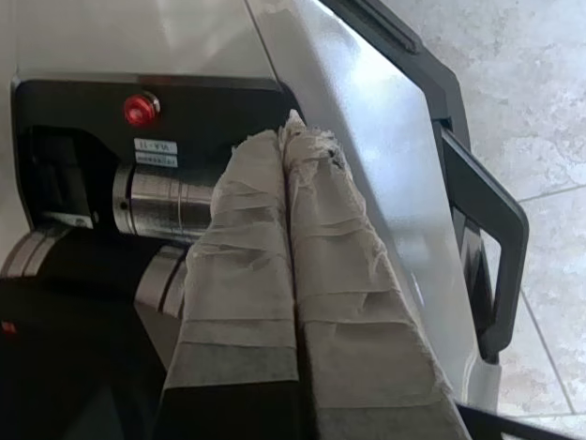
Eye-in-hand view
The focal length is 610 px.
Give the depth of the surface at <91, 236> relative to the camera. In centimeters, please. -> 48.0
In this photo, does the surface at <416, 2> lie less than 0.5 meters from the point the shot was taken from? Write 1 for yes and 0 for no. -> 0
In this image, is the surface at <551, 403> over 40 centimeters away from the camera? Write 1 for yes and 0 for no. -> 1
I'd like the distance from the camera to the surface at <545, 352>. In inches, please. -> 32.3
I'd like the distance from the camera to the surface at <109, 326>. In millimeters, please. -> 370
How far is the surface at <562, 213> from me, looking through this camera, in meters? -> 0.708
